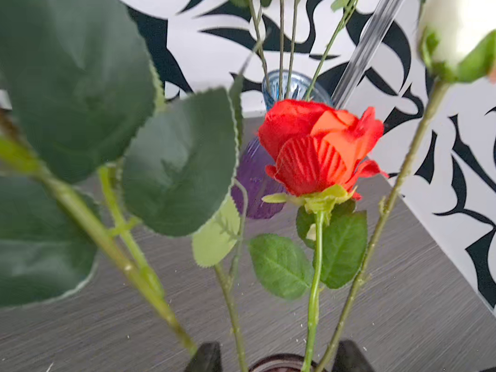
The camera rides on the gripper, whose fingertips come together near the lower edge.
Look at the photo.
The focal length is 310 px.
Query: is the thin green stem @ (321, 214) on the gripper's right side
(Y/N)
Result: Y.
